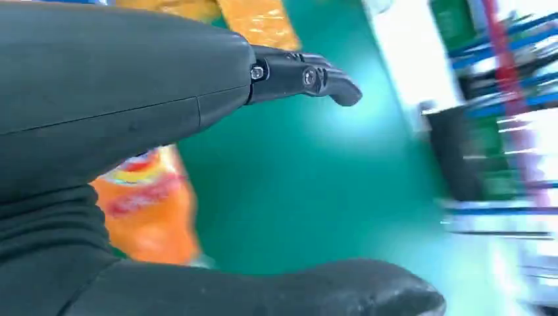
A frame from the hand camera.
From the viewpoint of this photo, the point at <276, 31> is 42 centimetres away.
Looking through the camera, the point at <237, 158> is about 35 centimetres away.
